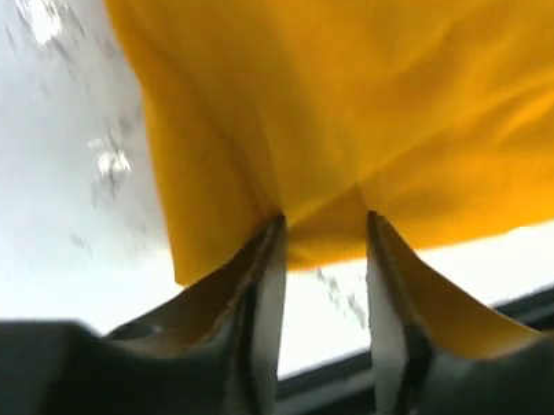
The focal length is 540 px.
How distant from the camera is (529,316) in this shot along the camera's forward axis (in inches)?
8.35

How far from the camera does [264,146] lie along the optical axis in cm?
13.9

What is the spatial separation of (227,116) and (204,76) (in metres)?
0.01

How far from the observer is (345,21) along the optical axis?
122 millimetres

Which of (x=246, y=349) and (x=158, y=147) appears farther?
(x=158, y=147)

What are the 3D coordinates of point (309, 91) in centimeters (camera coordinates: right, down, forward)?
(0.8, -2.9, 13.1)

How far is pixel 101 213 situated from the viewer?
0.15 m

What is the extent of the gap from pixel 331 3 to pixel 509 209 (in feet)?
0.29

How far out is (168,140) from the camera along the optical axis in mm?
133

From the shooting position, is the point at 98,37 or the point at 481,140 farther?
the point at 481,140

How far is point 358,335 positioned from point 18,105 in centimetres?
13.2

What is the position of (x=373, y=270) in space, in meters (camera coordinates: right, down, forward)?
(0.021, 0.014, 0.119)

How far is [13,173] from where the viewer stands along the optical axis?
13.6 cm

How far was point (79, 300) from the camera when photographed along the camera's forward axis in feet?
0.53

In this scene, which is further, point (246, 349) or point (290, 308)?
point (290, 308)

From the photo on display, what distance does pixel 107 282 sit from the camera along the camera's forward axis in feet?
0.53
